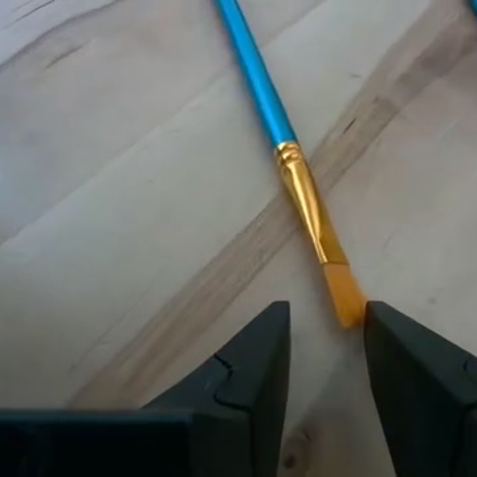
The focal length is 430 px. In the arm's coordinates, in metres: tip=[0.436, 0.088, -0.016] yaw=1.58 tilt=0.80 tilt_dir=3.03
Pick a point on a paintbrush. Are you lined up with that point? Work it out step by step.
Paintbrush: at (292, 164)
Spot straight below the gripper: (329, 318)
Offset right in the image ≈ -0.011 m
Offset up in the image ≈ 0.042 m
Image right, in the arm's axes = (cos(yaw), sin(yaw)) = (cos(1.58), sin(1.58)) = (-0.009, 1.000)
Image up, in the arm's axes = (-sin(yaw), cos(yaw)) = (-1.000, -0.009)
Move = offset right * image right + offset up * image up = -0.011 * (-0.009, 1.000) + 0.042 * (-1.000, -0.009) = (-0.042, -0.011) m
New position = tip + move = (0.436, 0.088) + (-0.042, -0.011) = (0.394, 0.077) m
Length of the move = sqrt((-0.042)^2 + (-0.011)^2) = 0.043 m
Lined up (within 0.02 m)? 0.043 >= 0.02, so no
